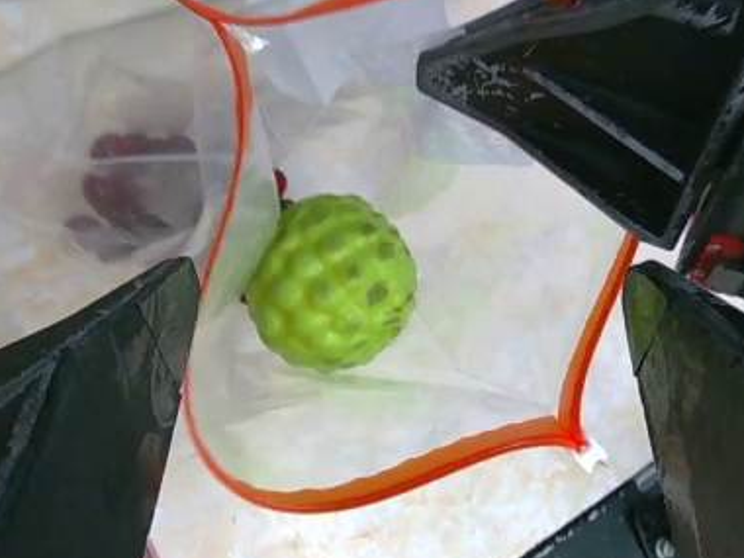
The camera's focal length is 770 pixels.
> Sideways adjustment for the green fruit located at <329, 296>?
left by 1.3 in
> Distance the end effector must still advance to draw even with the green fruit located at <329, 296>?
3.3 in
